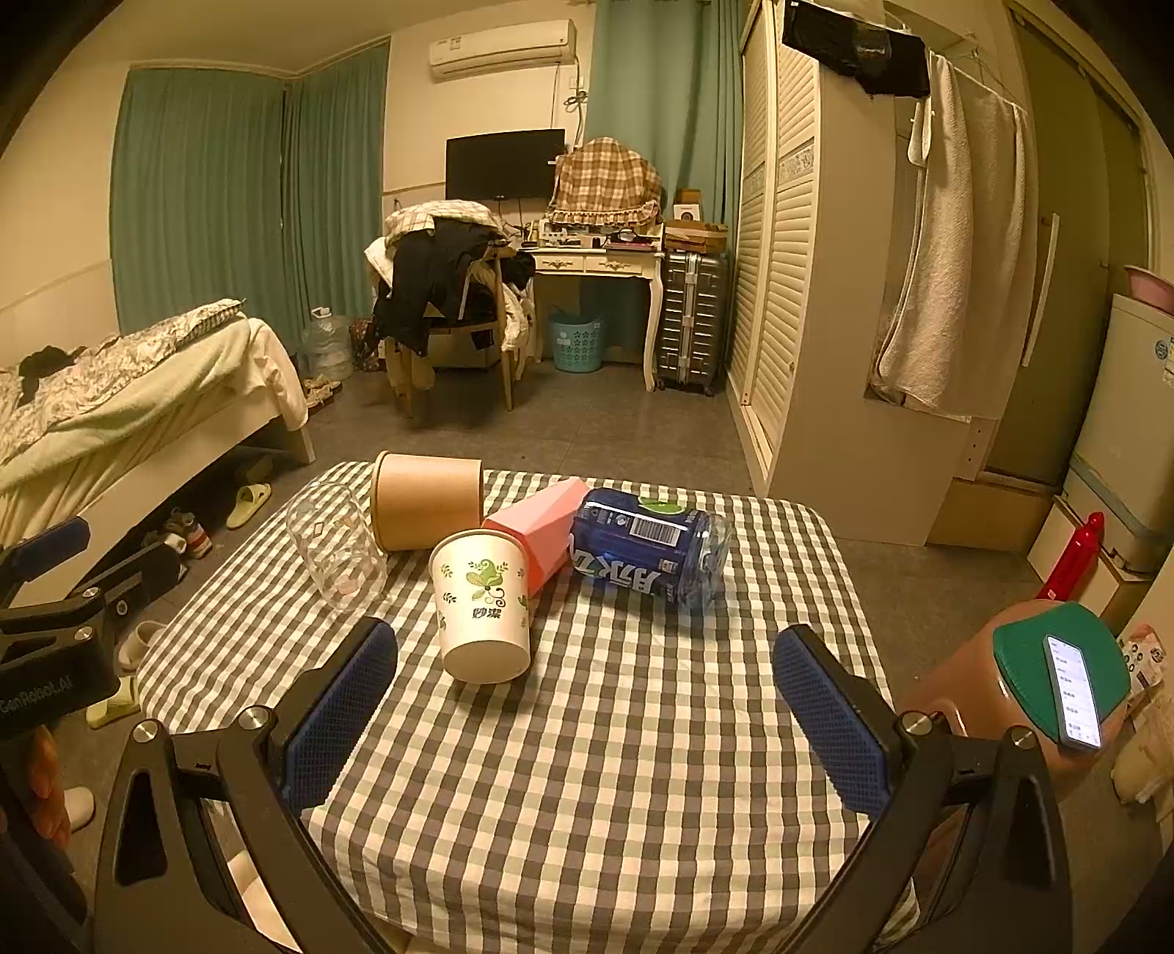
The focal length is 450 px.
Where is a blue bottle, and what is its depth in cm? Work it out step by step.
Pixel: (646, 544)
Edge pixels: (572, 527), (722, 566)
Span in pixels = √((722 − 572)² + (566 − 527)²) = 155 px
True span ≈ 10.9 cm
Depth = focal length × true span / span in pixels = 450 × 10.9 / 155 = 31.6 cm
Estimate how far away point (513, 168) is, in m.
2.070
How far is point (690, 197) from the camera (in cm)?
201.9
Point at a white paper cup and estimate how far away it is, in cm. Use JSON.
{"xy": [478, 568], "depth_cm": 26.8}
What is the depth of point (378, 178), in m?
2.285
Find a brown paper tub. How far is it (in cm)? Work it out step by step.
Pixel: (422, 498)
Edge pixels: (426, 456), (426, 548)
Span in pixels = 548 − 456 = 92 px
True span ≈ 7.4 cm
Depth = focal length × true span / span in pixels = 450 × 7.4 / 92 = 36.2 cm
